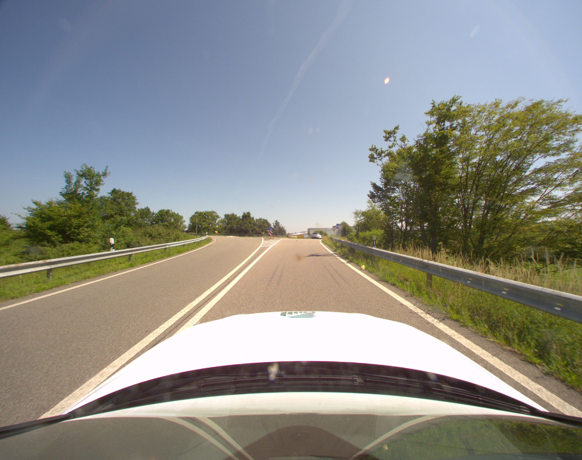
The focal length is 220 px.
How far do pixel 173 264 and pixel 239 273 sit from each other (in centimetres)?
428

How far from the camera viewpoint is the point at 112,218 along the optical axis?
570 inches

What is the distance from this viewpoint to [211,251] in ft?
54.1

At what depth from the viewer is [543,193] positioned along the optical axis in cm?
945

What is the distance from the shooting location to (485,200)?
10.4 m

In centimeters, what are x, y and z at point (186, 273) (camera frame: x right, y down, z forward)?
(-401, 162, 801)

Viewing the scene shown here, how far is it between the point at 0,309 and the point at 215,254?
30.7 feet

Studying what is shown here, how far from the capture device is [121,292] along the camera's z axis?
5602mm

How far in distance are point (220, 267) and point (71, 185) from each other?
1122 cm

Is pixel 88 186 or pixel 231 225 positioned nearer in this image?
pixel 88 186

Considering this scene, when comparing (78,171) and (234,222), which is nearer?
(78,171)

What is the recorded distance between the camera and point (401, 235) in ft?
55.2

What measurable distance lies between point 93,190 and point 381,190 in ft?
66.1

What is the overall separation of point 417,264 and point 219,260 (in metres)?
8.89

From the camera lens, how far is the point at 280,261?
1032 centimetres

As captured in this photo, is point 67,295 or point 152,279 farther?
point 152,279

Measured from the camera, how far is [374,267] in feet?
26.0

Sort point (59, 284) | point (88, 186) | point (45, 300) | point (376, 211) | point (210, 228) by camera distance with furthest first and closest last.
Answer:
point (210, 228) → point (376, 211) → point (88, 186) → point (59, 284) → point (45, 300)

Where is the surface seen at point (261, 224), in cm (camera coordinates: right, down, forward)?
(-1177, -157, 7520)

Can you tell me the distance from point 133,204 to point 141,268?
49.4 metres

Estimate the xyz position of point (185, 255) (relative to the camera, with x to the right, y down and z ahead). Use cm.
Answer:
(-704, 169, 1400)

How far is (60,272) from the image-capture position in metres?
7.54

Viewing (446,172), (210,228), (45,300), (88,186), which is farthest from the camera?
(210,228)
